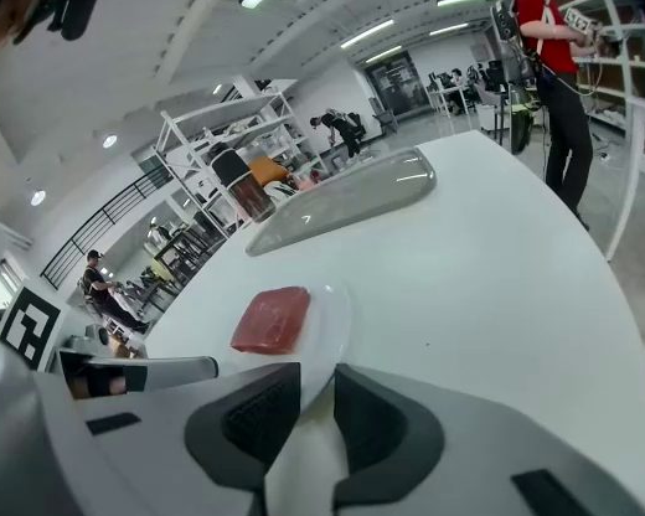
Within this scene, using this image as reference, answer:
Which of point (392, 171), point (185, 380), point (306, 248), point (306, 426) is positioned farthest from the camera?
point (392, 171)

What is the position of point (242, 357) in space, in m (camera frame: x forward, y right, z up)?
(0.143, -0.070, -0.086)

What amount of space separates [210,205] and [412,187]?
2.32m

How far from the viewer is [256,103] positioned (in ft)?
7.38

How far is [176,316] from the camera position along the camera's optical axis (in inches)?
14.51

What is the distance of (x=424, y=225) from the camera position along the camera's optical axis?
0.551 ft

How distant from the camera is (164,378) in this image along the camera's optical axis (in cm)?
9.5

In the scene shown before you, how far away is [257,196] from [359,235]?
0.41m

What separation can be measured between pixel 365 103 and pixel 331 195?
19.675 feet

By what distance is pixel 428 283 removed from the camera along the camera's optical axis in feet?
0.40

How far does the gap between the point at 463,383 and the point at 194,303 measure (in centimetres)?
45.8

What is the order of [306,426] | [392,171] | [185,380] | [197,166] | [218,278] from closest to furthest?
[306,426] → [185,380] → [392,171] → [218,278] → [197,166]

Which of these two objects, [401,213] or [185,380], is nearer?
[185,380]

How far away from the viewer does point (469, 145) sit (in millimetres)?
252

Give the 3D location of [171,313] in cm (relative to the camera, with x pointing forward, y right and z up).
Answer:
(41.9, -41.3, -14.5)

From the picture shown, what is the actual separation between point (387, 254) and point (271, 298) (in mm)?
109

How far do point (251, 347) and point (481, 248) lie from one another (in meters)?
0.19

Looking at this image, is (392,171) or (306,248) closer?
(306,248)

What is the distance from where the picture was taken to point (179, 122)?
1.34 meters

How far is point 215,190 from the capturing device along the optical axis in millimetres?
1883

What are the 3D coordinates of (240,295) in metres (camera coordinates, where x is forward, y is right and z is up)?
(0.257, -0.121, -0.054)

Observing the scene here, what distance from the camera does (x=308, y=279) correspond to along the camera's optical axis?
0.20 m
